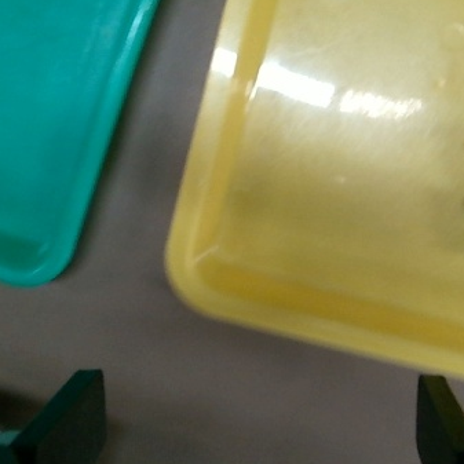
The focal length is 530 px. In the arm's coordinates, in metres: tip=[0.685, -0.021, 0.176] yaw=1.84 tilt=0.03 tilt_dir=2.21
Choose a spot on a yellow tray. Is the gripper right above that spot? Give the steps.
Yellow tray: pixel (422, 6)
Where the gripper would land: (273, 258)
Error right in the image ≈ 0.092 m
Error up in the image ≈ 0.154 m
Image right, in the arm's axes = (cos(yaw), sin(yaw)) = (cos(1.84), sin(1.84)) = (-0.266, 0.964)
Image up, in the arm's axes = (-sin(yaw), cos(yaw)) = (-0.964, -0.266)
Move = error right × image right + error up × image up = 0.092 × (-0.266, 0.964) + 0.154 × (-0.964, -0.266) = (-0.173, 0.048) m
New position = tip + move = (0.685, -0.021) + (-0.173, 0.048) = (0.512, 0.027) m
Length of the move = √((-0.173)² + 0.048²) = 0.180 m
Lined up (within 0.02 m)? 0.180 ≥ 0.02, so no
